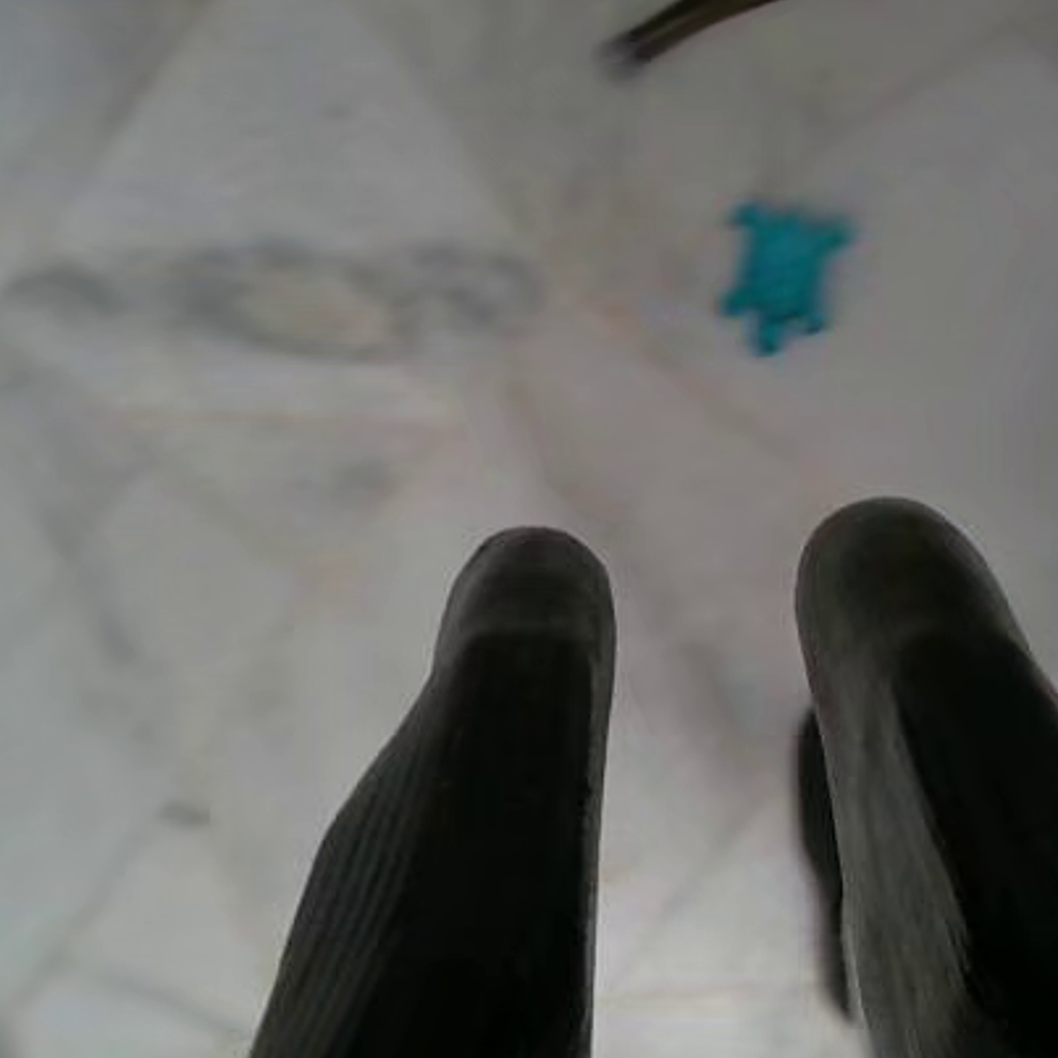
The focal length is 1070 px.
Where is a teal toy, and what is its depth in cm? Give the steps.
Position in the image: (778, 290)
Edge pixels: (765, 352), (795, 211)
Size in the image = sqrt((795 - 765)**2 + (352 - 211)**2) = 144 px
Physical size ~ 8.8 cm
Distance = focal length * physical size / size in the image = 1070 * 8.8 / 144 = 65.4 cm
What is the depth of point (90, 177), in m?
0.834
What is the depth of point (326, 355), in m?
0.722
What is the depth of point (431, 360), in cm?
70.4
